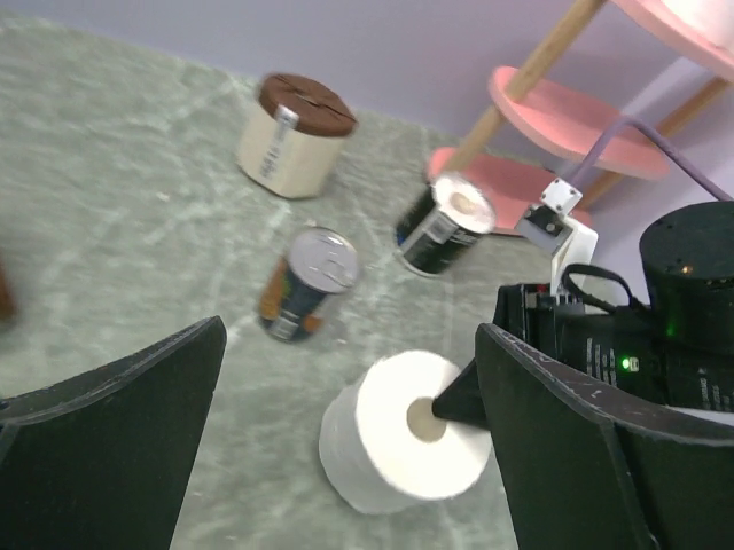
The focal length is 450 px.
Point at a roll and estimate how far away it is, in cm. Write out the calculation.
Location: (393, 457)
Edges: (368, 369), (429, 501)
Size in pixels = sqrt((429 - 368)^2 + (501 - 369)^2) = 145 px
Actual size ≈ 9.9 cm
Depth = focal length * actual size / size in pixels = 450 * 9.9 / 145 = 30.7 cm
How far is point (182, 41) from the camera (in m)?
0.633
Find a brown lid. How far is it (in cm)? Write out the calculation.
Location: (325, 117)
Edges: (263, 80), (351, 131)
Size in pixels = sqrt((351 - 263)^2 + (131 - 80)^2) = 102 px
Actual size ≈ 11.6 cm
Depth = focal length * actual size / size in pixels = 450 * 11.6 / 102 = 51.2 cm
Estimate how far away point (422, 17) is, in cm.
68.1
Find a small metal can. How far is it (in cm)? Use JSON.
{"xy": [317, 272], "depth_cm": 40.4}
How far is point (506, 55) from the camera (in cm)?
76.9
